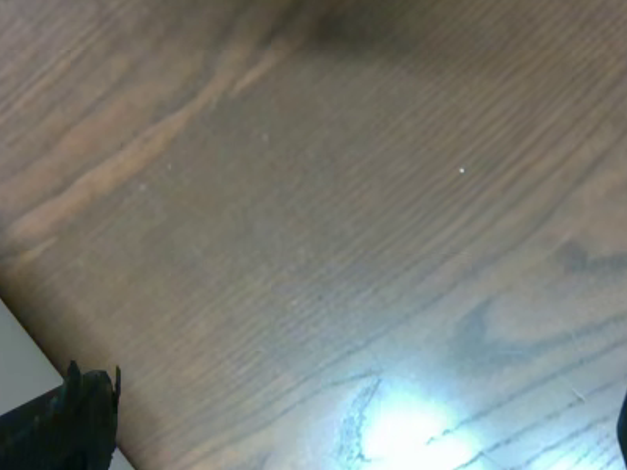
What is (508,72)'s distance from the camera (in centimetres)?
27.0

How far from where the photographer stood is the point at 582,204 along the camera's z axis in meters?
0.266

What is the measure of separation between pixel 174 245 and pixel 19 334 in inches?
4.37

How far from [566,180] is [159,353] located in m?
0.259

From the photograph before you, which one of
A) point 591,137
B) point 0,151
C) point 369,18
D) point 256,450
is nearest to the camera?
point 591,137

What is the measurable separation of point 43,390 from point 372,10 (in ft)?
0.951

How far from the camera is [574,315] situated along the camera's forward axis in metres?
0.270

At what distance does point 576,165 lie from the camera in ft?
0.871

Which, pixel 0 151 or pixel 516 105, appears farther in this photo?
pixel 0 151

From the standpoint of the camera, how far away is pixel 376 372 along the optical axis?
295 millimetres

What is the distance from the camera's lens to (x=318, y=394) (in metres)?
0.302

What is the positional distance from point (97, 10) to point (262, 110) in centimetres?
11.7

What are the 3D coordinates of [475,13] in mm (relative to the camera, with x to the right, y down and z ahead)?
(90, -123, 271)

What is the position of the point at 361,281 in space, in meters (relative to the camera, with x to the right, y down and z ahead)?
(0.028, 0.027, 0.293)

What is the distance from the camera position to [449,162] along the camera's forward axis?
279 mm

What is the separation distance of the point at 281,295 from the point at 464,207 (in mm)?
117

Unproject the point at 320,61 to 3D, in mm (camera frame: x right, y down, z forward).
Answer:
(5, -99, 290)

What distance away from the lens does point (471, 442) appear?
28.6 cm

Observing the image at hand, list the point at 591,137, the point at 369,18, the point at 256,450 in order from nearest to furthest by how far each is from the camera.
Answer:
the point at 591,137
the point at 369,18
the point at 256,450

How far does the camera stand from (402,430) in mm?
294

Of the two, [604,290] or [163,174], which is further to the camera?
[163,174]

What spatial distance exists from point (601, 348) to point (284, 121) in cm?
22.1
